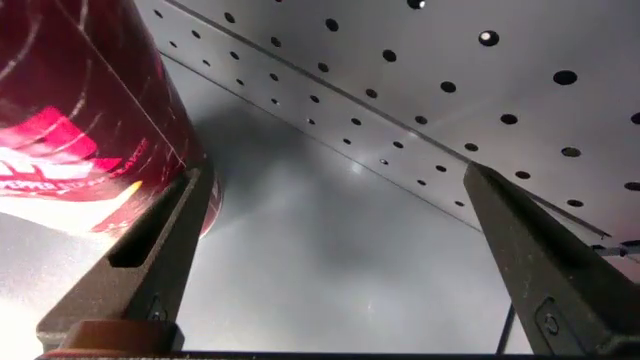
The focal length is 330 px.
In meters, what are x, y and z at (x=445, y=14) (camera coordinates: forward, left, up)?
(0.105, -0.041, 0.054)

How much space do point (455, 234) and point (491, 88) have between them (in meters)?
0.122

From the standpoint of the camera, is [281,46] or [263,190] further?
[263,190]

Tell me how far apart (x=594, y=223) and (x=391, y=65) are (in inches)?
4.89

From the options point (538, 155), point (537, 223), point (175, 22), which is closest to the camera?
point (537, 223)

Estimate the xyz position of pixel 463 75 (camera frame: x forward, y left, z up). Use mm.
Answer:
(122, -54, 39)

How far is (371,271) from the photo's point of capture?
0.676ft

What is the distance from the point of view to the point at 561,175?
0.462 feet

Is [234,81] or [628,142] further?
[234,81]

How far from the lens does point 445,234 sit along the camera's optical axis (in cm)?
21.7

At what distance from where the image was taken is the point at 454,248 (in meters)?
0.216

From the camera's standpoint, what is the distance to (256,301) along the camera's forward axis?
192 millimetres

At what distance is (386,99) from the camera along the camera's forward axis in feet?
0.508

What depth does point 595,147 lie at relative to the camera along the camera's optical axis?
0.121 m

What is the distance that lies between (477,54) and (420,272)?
0.142m

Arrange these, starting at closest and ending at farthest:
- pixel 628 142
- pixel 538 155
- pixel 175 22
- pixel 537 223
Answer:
pixel 537 223
pixel 628 142
pixel 538 155
pixel 175 22

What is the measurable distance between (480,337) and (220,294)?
0.161m

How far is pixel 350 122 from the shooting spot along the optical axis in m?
0.186

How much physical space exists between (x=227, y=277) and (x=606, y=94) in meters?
0.192

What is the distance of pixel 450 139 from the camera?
0.512 feet

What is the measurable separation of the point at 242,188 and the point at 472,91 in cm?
14.5

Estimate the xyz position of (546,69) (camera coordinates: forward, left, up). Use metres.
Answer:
(0.104, -0.073, 0.036)

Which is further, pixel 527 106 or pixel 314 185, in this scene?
pixel 314 185
